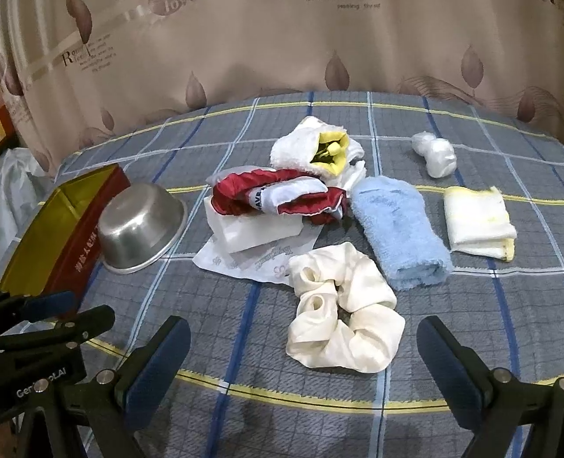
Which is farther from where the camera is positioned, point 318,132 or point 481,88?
point 481,88

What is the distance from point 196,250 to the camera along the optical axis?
0.256m

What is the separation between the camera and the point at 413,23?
322 millimetres

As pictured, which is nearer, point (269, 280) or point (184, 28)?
point (269, 280)

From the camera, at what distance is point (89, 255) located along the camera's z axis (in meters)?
0.266

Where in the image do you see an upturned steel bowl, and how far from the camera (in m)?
(141,223), 0.255 m

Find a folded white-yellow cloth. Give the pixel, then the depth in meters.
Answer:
[479, 223], 0.195 meters

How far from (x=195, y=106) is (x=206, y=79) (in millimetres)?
68

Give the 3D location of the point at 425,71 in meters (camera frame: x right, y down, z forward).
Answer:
(0.256, -0.296, 0.386)

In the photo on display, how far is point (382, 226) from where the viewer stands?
20.1 centimetres

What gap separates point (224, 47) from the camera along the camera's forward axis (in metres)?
0.416

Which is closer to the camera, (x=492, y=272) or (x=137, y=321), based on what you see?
(x=492, y=272)

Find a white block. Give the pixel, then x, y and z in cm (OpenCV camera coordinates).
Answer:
(253, 230), at (-2.2, 0.1, 21.0)

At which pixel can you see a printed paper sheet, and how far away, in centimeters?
(258, 260), 22.3 centimeters

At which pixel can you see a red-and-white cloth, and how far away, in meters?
[280,199], 0.182 meters

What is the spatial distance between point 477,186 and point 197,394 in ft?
1.162

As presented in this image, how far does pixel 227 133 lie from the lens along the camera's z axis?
1.416 feet

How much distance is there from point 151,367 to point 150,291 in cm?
18.1

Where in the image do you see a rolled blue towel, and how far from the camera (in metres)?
(402, 232), 0.192 metres

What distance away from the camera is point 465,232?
0.196 meters

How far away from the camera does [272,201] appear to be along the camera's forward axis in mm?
178

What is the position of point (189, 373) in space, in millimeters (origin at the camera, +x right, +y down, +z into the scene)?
(-70, 105, 170)

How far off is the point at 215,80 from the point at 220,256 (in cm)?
40.3
